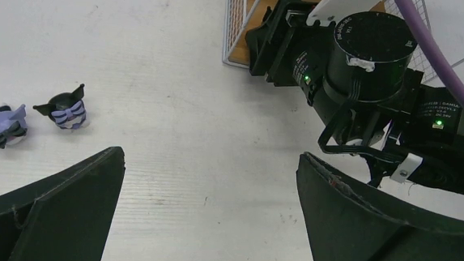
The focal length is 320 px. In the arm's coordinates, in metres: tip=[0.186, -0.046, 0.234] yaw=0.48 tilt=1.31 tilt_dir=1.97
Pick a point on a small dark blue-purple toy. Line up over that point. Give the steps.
Small dark blue-purple toy: pixel (5, 128)
Where the gripper would land: (160, 214)
Error right in the image ≈ -0.158 m
Error up in the image ≈ 0.067 m
Image right, in the arm's axes = (cos(yaw), sin(yaw)) = (cos(0.48), sin(0.48)) = (0.887, 0.462)
Image up, in the arm's axes = (-sin(yaw), cos(yaw)) = (-0.462, 0.887)
Move = error right * image right + error up * image up = -0.158 * (0.887, 0.462) + 0.067 * (-0.462, 0.887) = (-0.171, -0.014) m
Target = tip + move = (0.186, -0.046) + (-0.171, -0.014) = (0.015, -0.060) m
Distance to move = sqrt((-0.171)^2 + (-0.014)^2) = 0.172 m
Lined up before moving (within 0.02 m)? 0.172 >= 0.02, so no
